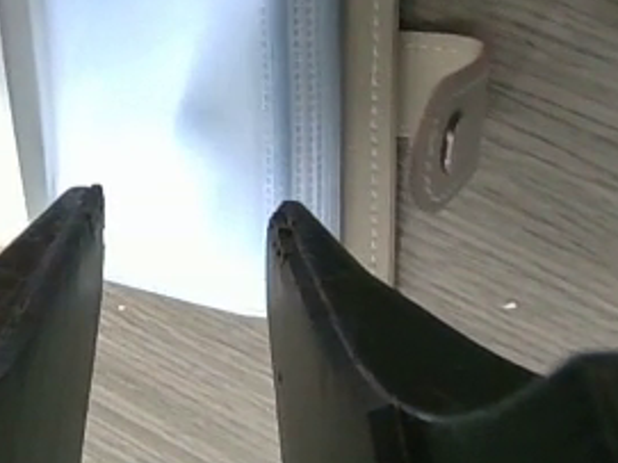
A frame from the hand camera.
How much further away from here is the surface at column 281, row 283 than the surface at column 477, row 354?
Answer: roughly 37 mm
Report the depth value at the surface at column 231, row 350.
Answer: roughly 217 mm
The surface at column 427, row 158: less than 93 mm from camera? Reply YES or NO.
Answer: NO
What's nearer the camera in this picture, the surface at column 409, row 12 or the surface at column 46, row 258?
Answer: the surface at column 46, row 258
How far does the surface at column 505, row 204 lie from the point of view of this shot?
Answer: roughly 180 mm
